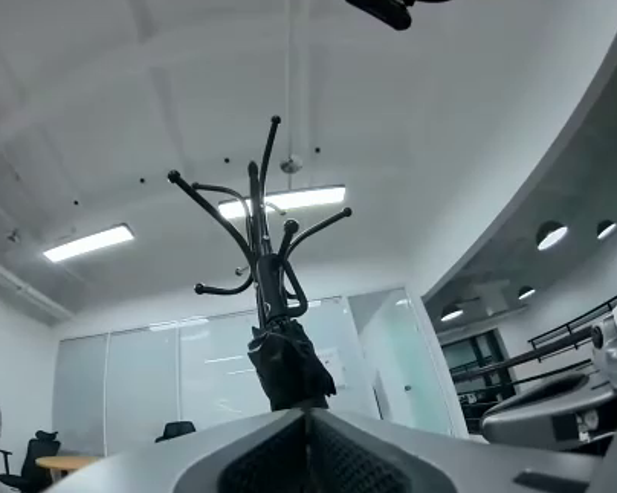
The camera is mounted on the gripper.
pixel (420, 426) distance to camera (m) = 2.307
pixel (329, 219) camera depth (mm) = 524
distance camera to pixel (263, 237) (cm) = 45.9
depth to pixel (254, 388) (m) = 2.241
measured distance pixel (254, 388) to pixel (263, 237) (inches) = 96.8
